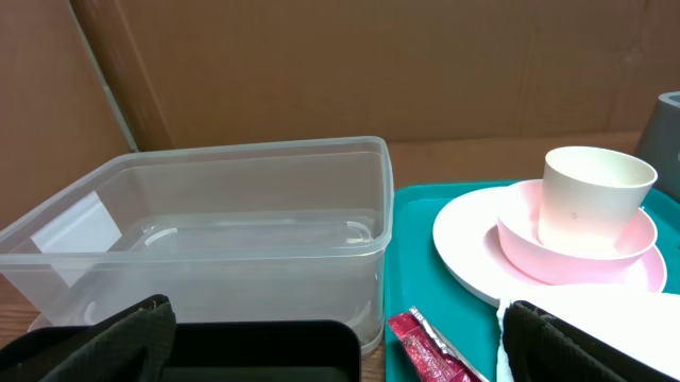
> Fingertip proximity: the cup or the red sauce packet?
The red sauce packet
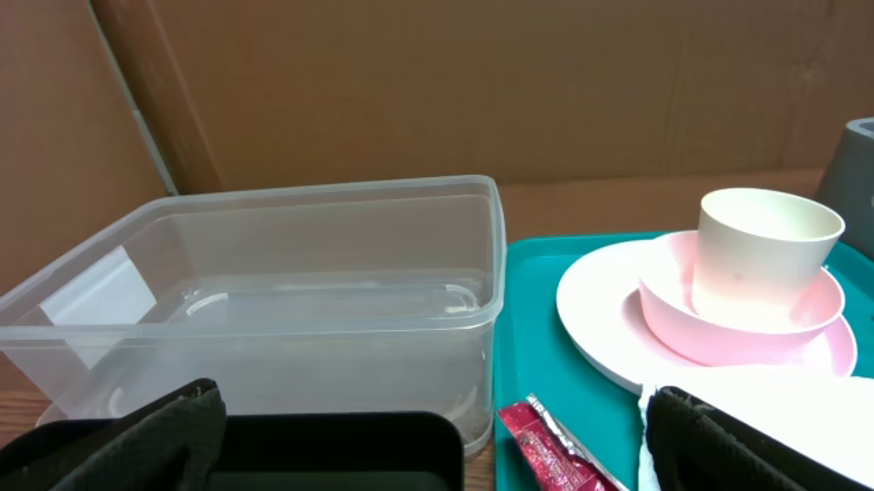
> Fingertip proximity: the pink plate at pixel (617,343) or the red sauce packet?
The red sauce packet
